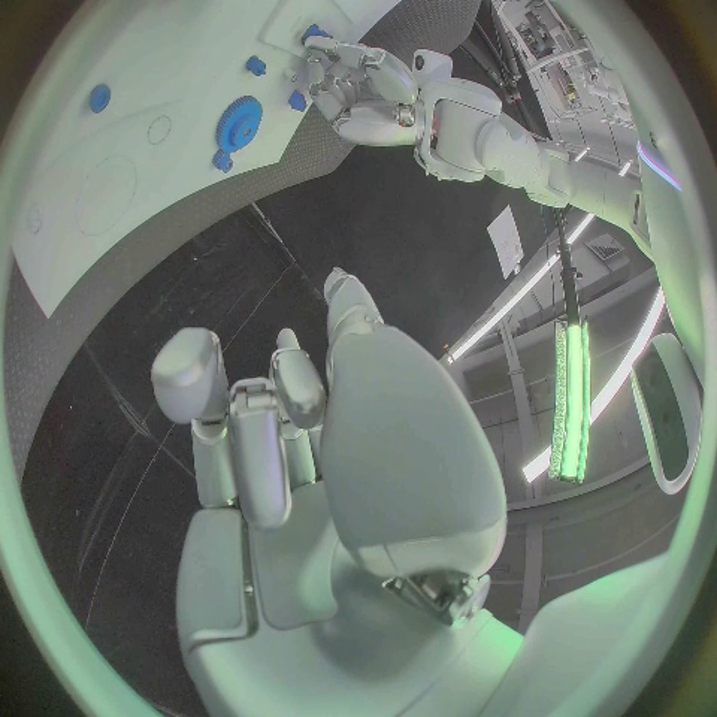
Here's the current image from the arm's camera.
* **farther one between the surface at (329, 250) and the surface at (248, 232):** The surface at (329, 250)
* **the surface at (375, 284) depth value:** 1097 mm
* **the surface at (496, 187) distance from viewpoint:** 807 mm
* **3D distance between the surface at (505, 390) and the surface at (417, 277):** 2379 mm
